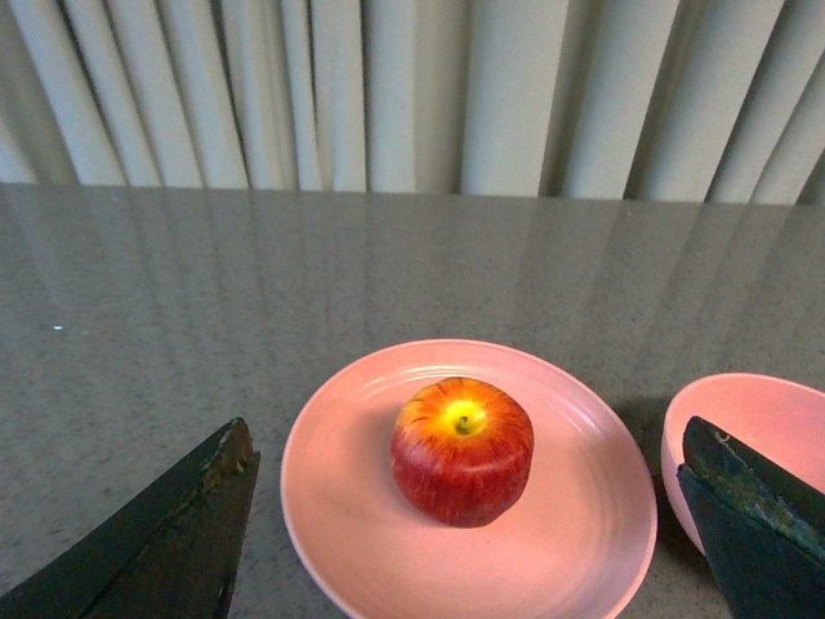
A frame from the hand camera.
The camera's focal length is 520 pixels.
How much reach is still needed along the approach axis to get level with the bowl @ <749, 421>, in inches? 6.0 inches
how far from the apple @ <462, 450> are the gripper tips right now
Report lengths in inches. 5.3 inches
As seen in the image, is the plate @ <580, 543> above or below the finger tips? below
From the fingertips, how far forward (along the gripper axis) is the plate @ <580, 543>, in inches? 3.6 inches
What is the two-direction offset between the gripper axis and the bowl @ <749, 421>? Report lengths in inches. 7.5 inches to the right, 5.3 inches down
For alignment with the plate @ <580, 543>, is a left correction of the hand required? nope
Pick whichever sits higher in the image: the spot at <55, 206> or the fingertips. the spot at <55, 206>
